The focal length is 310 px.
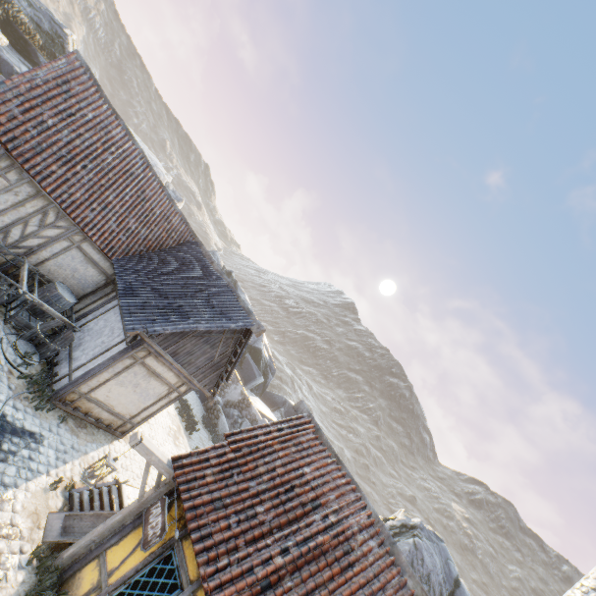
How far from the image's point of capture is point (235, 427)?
67.9 ft

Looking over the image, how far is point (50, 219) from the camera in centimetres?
1012

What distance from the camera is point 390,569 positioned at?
6.25 m

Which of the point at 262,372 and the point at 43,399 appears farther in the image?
the point at 262,372

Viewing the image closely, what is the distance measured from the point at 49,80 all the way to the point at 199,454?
11.8 meters

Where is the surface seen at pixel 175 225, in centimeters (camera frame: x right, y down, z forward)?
(-565, -335, 1455)

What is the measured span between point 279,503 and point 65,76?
13.8 meters

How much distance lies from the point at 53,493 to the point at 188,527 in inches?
157

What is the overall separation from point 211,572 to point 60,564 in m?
3.46

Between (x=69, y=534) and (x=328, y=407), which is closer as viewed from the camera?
(x=69, y=534)

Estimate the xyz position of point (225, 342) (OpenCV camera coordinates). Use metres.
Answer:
(-2.56, 1.56, 11.13)

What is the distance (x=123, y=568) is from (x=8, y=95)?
39.0ft

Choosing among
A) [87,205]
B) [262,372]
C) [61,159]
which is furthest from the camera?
[262,372]

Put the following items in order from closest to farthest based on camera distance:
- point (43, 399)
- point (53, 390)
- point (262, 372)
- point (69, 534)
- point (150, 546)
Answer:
point (150, 546) → point (69, 534) → point (43, 399) → point (53, 390) → point (262, 372)

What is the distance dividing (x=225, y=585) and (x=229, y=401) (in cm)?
1849

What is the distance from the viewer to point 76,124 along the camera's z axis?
1036cm

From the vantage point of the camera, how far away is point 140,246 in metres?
12.7

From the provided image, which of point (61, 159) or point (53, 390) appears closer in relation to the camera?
point (53, 390)

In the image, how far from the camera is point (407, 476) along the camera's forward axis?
76.5m

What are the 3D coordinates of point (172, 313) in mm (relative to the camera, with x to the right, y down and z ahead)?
(-3910, 486, 9850)

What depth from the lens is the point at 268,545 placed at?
5777 millimetres

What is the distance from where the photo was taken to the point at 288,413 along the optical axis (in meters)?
31.1

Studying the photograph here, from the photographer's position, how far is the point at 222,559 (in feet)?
18.0
